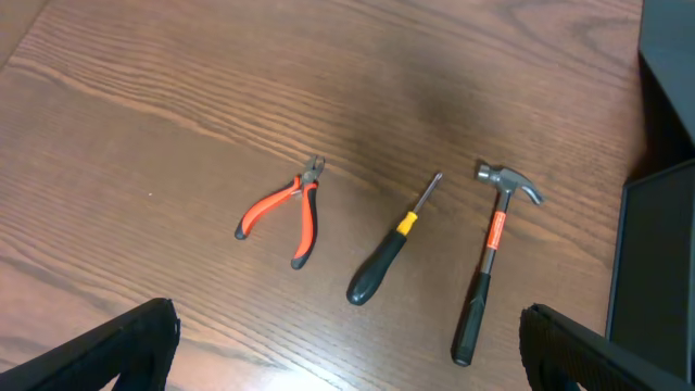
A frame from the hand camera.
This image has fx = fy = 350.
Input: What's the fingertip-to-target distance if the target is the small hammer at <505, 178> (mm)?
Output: About 291 millimeters straight-line.
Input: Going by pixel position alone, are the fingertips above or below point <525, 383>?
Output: In the photo, the fingertips are above point <525, 383>.
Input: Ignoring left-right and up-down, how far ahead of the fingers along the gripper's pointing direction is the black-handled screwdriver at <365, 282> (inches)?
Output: Around 7.0 inches forward.
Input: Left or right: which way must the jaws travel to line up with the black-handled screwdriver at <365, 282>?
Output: Right, I think.
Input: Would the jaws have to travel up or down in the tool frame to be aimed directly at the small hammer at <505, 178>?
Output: Shift down.
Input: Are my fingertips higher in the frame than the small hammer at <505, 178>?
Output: No.
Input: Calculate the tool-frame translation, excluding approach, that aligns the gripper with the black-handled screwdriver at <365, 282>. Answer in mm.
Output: Move 14 millimeters right and 137 millimeters down.
